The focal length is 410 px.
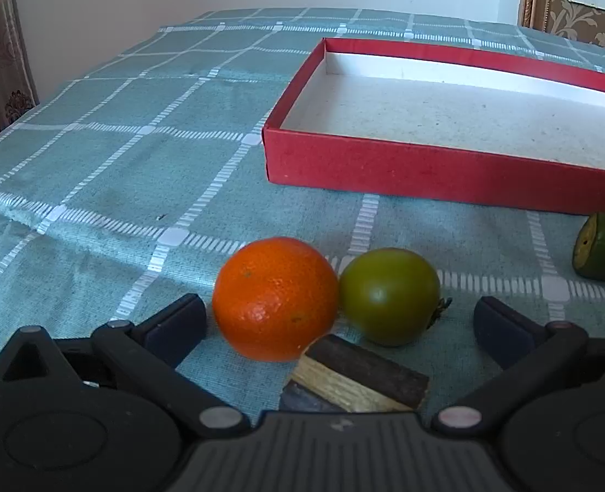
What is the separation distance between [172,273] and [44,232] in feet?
0.322

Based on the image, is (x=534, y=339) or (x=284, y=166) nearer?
(x=534, y=339)

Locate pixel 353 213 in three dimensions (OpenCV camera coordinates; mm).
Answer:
(26, -16, 204)

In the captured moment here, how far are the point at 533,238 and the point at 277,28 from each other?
1.522ft

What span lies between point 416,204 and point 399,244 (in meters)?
0.033

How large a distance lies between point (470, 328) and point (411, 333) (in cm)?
3.1

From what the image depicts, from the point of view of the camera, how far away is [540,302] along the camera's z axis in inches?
5.96

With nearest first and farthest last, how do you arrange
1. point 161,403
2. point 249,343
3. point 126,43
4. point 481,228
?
1. point 161,403
2. point 249,343
3. point 481,228
4. point 126,43

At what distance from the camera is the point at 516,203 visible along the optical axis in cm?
19.2

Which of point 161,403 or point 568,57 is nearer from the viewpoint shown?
point 161,403

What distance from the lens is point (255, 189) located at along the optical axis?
0.225m

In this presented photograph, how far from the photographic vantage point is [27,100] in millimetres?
855

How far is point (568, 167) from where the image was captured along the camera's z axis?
0.550 ft

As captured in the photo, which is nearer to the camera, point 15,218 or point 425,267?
point 425,267

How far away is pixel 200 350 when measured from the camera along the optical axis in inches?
5.82

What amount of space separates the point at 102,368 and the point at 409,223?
0.504 ft

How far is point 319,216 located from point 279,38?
0.359 m

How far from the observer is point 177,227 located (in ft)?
0.657

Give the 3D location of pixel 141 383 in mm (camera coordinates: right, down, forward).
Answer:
(-33, 28, 75)

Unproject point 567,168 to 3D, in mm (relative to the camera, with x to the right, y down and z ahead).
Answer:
(130, -35, 168)

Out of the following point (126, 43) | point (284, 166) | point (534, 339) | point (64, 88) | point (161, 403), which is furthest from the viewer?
point (126, 43)

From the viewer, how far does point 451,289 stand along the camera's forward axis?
0.162 meters

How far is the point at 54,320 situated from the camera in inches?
6.14
